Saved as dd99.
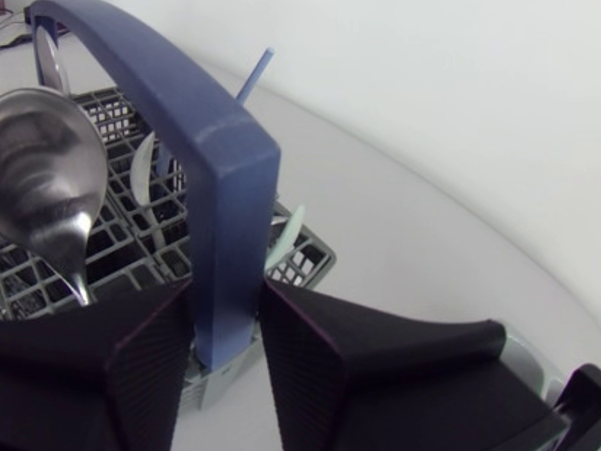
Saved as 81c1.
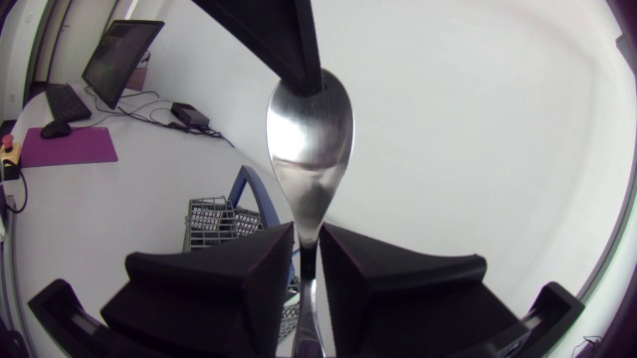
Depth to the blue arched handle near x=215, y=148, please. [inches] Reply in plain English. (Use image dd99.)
I'd say 2.2 in.

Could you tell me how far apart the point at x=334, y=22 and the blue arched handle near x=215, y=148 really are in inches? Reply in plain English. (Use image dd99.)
Roughly 18.0 in in a straight line.

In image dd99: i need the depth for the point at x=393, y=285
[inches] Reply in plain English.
The point at x=393, y=285 sits about 12.6 in away.

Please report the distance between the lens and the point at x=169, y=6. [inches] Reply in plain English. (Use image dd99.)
Roughly 21.1 in from the viewpoint.

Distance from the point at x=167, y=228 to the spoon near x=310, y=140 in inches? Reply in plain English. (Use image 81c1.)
Estimated: 17.3 in.

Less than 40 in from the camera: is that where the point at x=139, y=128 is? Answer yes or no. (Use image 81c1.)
Yes

